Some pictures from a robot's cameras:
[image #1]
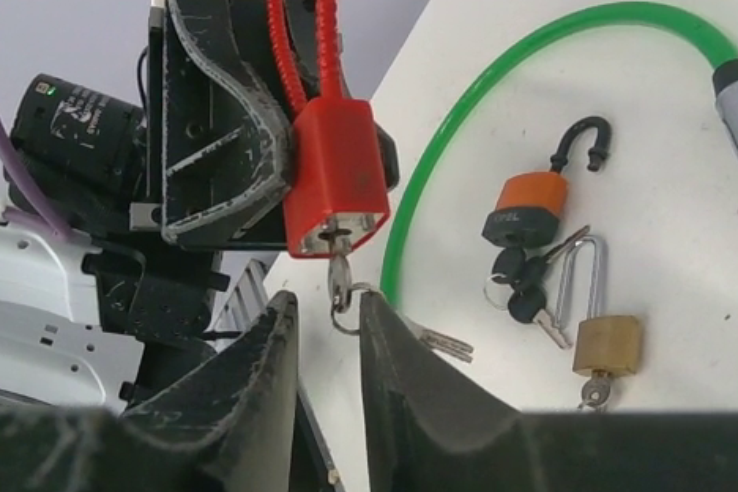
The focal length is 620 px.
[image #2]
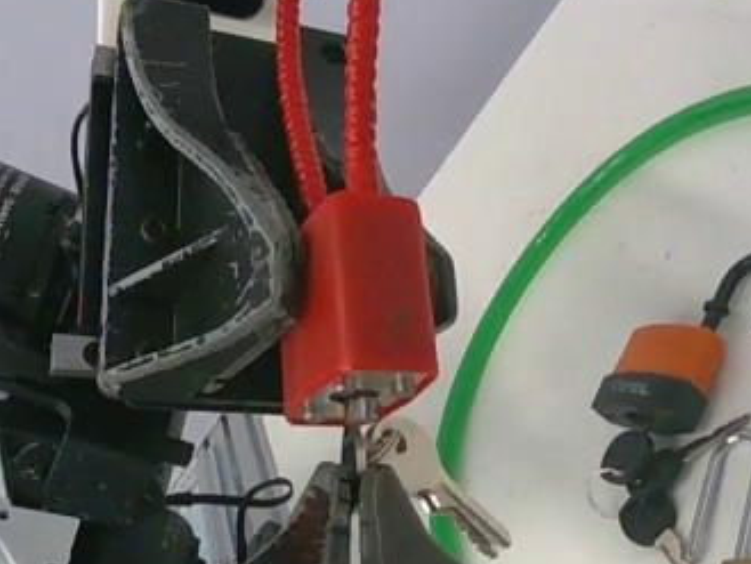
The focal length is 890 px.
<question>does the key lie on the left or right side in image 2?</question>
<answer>right</answer>
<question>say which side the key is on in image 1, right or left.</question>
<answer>right</answer>
